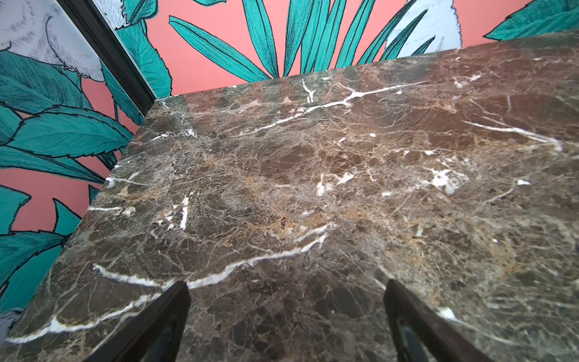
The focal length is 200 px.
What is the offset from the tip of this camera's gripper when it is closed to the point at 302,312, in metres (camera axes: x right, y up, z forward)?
(0.015, -0.045, 0.057)

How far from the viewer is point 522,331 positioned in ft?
0.419

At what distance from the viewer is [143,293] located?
0.581 ft

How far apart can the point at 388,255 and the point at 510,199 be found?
12.1 centimetres

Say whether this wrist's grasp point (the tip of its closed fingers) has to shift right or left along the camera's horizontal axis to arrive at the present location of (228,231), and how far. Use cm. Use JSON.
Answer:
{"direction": "left", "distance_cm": 5.4}

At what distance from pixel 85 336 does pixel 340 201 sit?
24.0cm

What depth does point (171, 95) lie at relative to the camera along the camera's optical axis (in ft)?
1.275

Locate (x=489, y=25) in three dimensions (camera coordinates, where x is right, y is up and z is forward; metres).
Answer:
(0.361, 0.243, 0.355)

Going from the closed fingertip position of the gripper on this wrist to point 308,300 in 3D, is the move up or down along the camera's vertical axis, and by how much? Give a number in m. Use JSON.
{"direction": "down", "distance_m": 0.039}

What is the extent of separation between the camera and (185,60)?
1.246ft

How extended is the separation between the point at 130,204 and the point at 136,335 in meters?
0.223

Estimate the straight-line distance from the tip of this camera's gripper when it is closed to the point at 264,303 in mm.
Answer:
79

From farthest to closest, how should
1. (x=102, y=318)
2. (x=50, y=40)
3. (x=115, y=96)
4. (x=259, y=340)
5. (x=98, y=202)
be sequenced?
(x=115, y=96) → (x=50, y=40) → (x=98, y=202) → (x=102, y=318) → (x=259, y=340)

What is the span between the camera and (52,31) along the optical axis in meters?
0.283

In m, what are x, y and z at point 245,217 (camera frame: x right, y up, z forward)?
(-0.039, -0.041, 0.207)

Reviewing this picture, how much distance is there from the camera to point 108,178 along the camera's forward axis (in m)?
0.275

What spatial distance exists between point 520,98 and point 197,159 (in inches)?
16.22

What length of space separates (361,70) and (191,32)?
0.969 ft

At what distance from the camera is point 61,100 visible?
284 mm

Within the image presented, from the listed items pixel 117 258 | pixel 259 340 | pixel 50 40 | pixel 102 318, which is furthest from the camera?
pixel 50 40

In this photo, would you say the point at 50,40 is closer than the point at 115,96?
Yes

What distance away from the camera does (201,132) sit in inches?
12.05

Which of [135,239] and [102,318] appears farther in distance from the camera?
[135,239]

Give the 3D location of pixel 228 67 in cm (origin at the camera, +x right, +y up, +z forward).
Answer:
(-10.6, 19.3, 39.1)

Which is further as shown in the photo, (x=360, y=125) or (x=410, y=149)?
(x=360, y=125)

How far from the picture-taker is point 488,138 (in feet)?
0.720

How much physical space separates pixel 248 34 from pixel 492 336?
17.31 inches
